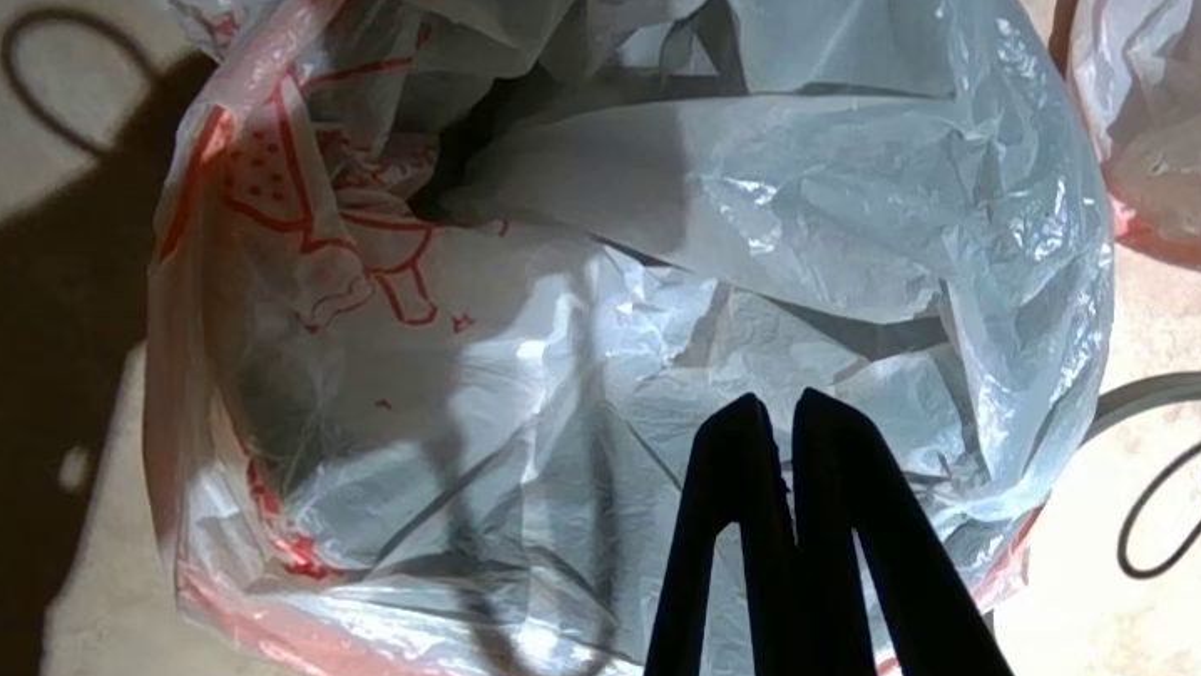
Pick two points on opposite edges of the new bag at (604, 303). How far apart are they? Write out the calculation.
Actual span ~ 26.5 cm
Opposite edges: (152, 311), (1113, 295)
Span in the image = sqrt((1113 - 152)**2 + (311 - 295)**2) = 961 px
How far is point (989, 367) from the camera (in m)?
0.319
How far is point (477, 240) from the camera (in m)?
0.337
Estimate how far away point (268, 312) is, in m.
0.297
